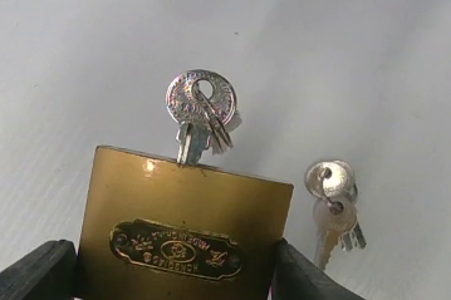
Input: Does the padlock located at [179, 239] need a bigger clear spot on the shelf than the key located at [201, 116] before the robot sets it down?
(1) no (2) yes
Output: 2
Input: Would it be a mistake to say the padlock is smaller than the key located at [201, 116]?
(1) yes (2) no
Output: 1
